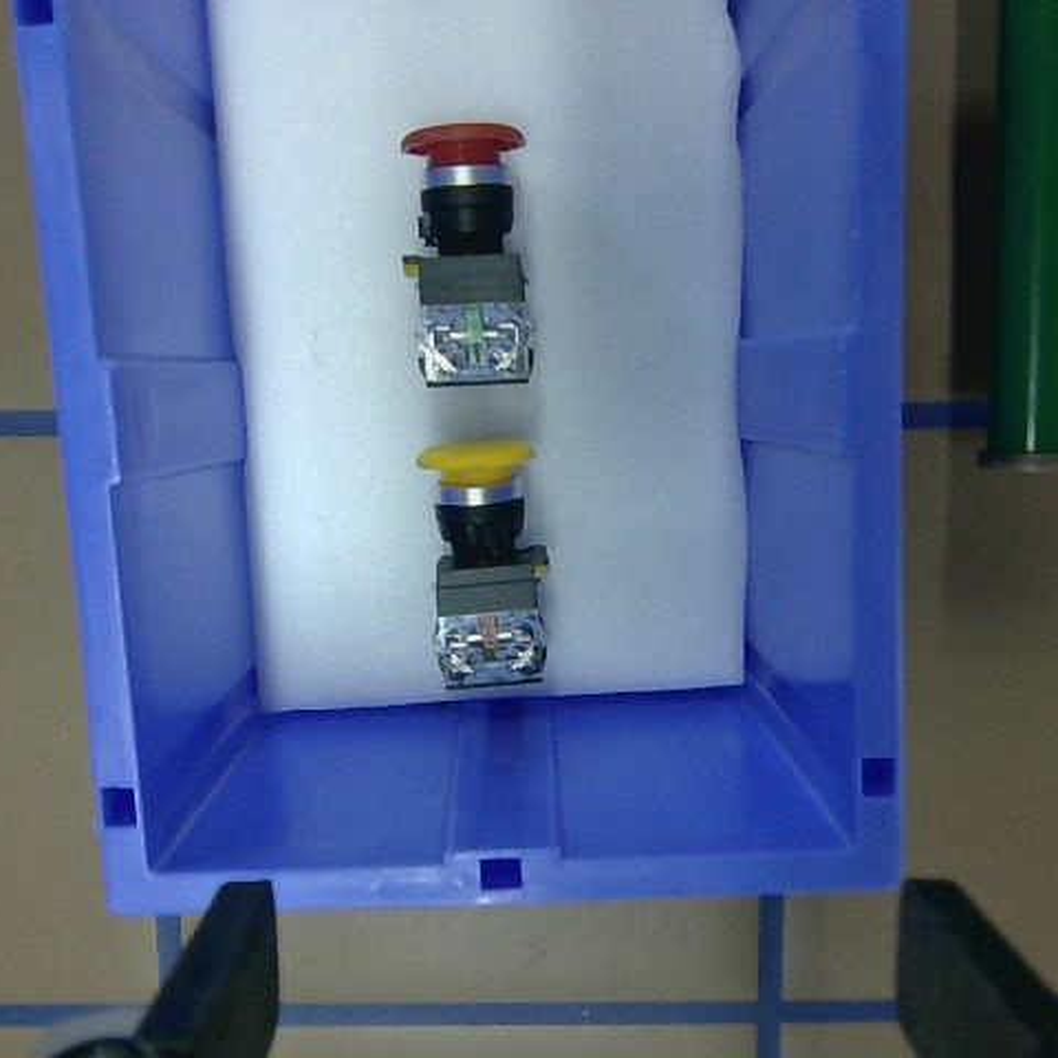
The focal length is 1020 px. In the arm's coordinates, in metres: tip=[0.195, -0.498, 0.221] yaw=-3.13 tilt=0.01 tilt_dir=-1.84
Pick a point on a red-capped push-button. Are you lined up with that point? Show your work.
Red-capped push-button: at (466, 276)
Where the gripper would land: (555, 640)
Gap right in the image ≈ -0.026 m
Gap up in the image ≈ 0.120 m
Image right, in the arm's axes = (cos(yaw), sin(yaw)) = (cos(-3.13), sin(-3.13)) = (-1.000, -0.012)
Image up, in the arm's axes = (-sin(yaw), cos(yaw)) = (0.012, -1.000)
Move = gap right * image right + gap up * image up = -0.026 * (-1.000, -0.012) + 0.120 * (0.012, -1.000) = (0.027, -0.120) m
Target = tip + move = (0.195, -0.498) + (0.027, -0.120) = (0.222, -0.618) m
Distance to move = sqrt(0.027^2 + (-0.120)^2) = 0.123 m
Lined up (within 0.02 m)? 0.123 >= 0.02, so no
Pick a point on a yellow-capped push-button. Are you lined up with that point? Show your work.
Yellow-capped push-button: at (488, 576)
Where the gripper would land: (555, 640)
Gap right in the image ≈ -0.022 m
Gap up in the image ≈ 0.028 m
Image right, in the arm's axes = (cos(yaw), sin(yaw)) = (cos(-3.13), sin(-3.13)) = (-1.000, -0.012)
Image up, in the arm's axes = (-sin(yaw), cos(yaw)) = (0.012, -1.000)
Move = gap right * image right + gap up * image up = -0.022 * (-1.000, -0.012) + 0.028 * (0.012, -1.000) = (0.022, -0.028) m
Target = tip + move = (0.195, -0.498) + (0.022, -0.028) = (0.217, -0.526) m
Distance to move = sqrt(0.022^2 + (-0.028)^2) = 0.036 m
Lined up (within 0.02 m)? 0.036 >= 0.02, so no
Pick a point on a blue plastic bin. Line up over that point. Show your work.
Blue plastic bin: at (821, 397)
Where the gripper would land: (555, 640)
Gap right in the image ≈ 0.066 m
Gap up in the image ≈ 0.080 m
Image right, in the arm's axes = (cos(yaw), sin(yaw)) = (cos(-3.13), sin(-3.13)) = (-1.000, -0.012)
Image up, in the arm's axes = (-sin(yaw), cos(yaw)) = (0.012, -1.000)
Move = gap right * image right + gap up * image up = 0.066 * (-1.000, -0.012) + 0.080 * (0.012, -1.000) = (-0.065, -0.081) m
Target = tip + move = (0.195, -0.498) + (-0.065, -0.081) = (0.130, -0.579) m
Distance to move = sqrt((-0.065)^2 + (-0.081)^2) = 0.104 m
Lined up before moving (within 0.02 m)? 0.104 >= 0.02, so no
